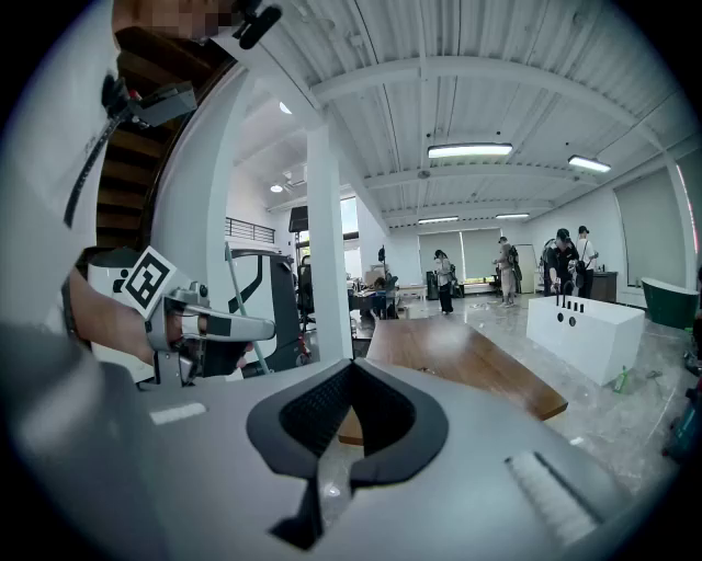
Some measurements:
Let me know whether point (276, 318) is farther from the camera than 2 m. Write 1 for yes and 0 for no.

0

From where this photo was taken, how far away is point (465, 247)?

approximately 4.43 m

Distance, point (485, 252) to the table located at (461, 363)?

approximately 5.24 m

